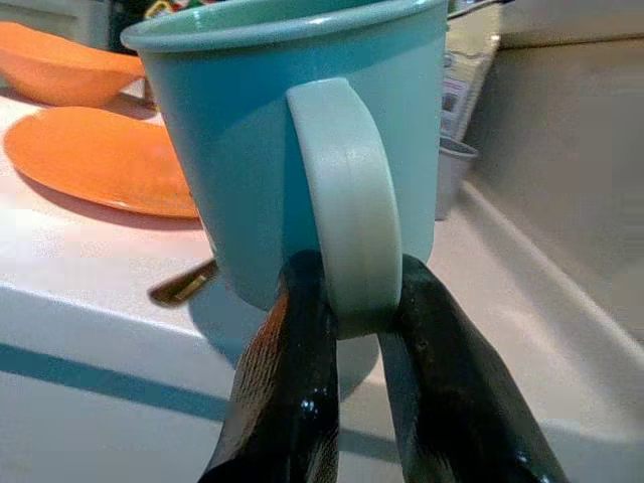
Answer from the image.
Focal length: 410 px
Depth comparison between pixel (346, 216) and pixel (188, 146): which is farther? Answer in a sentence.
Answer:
Measured from the camera, the farther of pixel (346, 216) and pixel (188, 146) is pixel (188, 146).
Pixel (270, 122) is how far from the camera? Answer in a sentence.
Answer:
The scene depth at pixel (270, 122) is 8.5 centimeters.
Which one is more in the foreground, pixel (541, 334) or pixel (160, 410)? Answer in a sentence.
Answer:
Out of pixel (541, 334) and pixel (160, 410), closest to the camera is pixel (160, 410).
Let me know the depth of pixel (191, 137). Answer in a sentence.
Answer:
Pixel (191, 137) sits 9.9 centimeters from the camera.
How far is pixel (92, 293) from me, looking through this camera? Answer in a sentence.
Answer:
In camera coordinates, pixel (92, 293) has a depth of 20.6 centimeters.
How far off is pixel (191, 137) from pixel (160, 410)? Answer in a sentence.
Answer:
The 3D distance between pixel (160, 410) and pixel (191, 137) comes to 19.1 centimeters.
